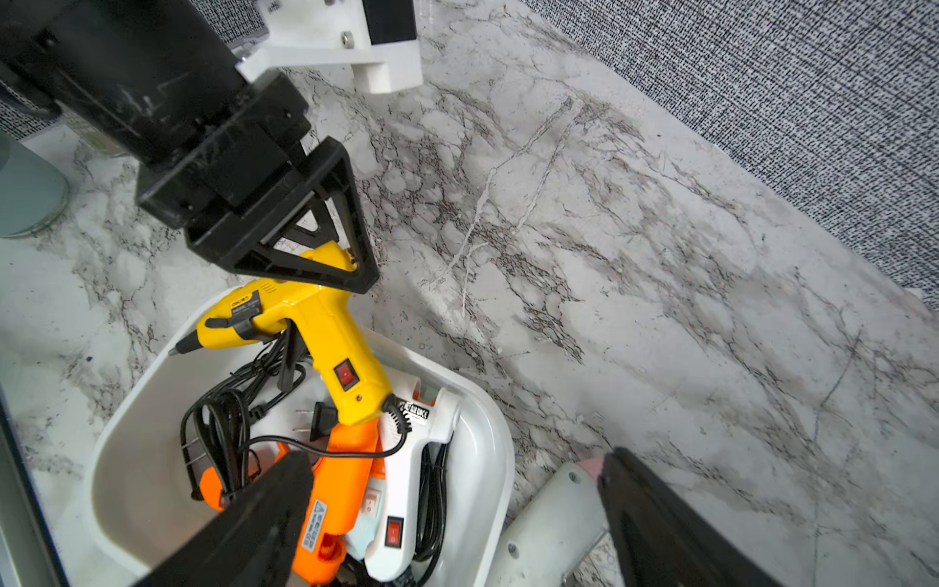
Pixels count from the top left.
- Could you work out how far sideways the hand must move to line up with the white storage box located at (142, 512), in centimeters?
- Roughly 20.8 centimeters to the left.
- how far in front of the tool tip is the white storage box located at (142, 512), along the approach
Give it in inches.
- 2.6 inches from the fingertips.
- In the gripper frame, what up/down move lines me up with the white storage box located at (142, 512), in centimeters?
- The gripper should go 13.3 centimeters down.
